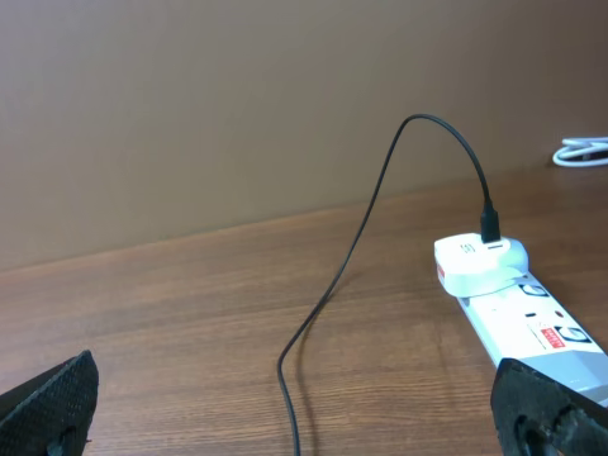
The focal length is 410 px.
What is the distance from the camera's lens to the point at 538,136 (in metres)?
0.577

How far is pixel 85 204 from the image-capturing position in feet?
2.109

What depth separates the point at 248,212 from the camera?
64.0cm

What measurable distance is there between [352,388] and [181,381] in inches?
6.11

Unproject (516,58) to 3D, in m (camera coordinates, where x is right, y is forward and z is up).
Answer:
(0.275, 0.534, 0.219)

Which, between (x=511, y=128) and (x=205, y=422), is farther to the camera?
(x=511, y=128)

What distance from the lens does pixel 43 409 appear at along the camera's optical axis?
0.244 ft

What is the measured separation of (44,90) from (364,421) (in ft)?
1.942

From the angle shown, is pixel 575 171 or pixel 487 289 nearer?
pixel 487 289

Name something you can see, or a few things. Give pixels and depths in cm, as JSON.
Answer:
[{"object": "socket", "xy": [533, 322], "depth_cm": 30.2}, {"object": "white adapter", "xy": [480, 259], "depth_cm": 33.6}, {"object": "charger", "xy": [329, 285], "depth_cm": 44.7}]

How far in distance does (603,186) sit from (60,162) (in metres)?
0.742

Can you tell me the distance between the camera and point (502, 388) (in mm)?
92

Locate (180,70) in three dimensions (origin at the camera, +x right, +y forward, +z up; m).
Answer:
(-0.167, 0.548, 0.213)

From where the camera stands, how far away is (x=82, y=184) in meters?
0.627

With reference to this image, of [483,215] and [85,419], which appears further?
[483,215]

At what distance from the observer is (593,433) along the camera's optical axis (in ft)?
0.213

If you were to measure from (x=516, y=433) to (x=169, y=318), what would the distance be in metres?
0.425

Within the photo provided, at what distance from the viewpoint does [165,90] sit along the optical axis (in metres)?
0.560
